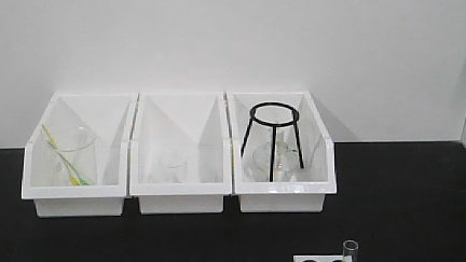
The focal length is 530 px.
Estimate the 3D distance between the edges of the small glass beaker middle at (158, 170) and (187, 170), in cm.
5.1
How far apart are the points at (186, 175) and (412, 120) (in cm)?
45.6
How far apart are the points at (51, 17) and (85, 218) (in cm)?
34.6
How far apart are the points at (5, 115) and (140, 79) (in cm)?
26.5
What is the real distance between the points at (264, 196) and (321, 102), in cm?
26.0
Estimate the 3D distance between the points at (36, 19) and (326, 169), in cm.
54.6
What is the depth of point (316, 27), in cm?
93.3
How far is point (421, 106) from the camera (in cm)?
101.1
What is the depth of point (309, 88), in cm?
97.9
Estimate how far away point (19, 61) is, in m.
0.95
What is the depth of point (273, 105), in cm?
97.8
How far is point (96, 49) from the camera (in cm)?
93.7
